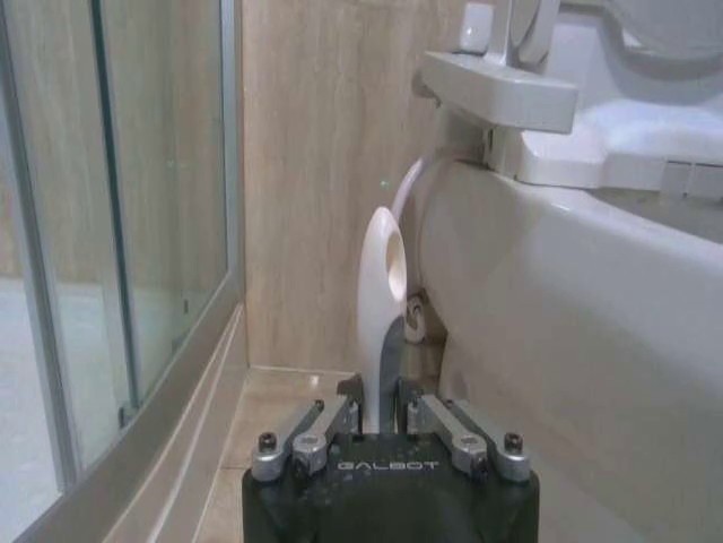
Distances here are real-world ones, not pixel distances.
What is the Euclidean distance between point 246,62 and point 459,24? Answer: About 43.6 cm apart.
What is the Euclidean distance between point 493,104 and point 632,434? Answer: About 21.2 cm apart.
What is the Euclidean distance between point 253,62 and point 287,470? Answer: About 76.9 cm apart.
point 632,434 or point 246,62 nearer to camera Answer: It looks like point 632,434 is nearer.
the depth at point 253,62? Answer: Roughly 76.2 cm.
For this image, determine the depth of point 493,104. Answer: About 27.3 cm from the camera.
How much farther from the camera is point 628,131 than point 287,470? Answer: Point 628,131 sits 31.6 cm further back.
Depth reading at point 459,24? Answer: Approximately 60.5 cm.
